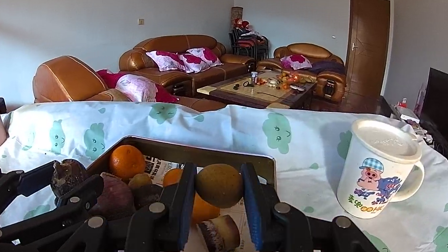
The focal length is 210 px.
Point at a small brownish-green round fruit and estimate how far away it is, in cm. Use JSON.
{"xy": [219, 183], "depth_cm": 10.2}
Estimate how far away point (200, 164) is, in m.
0.259
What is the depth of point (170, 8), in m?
2.907
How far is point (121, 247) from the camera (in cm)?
6.2
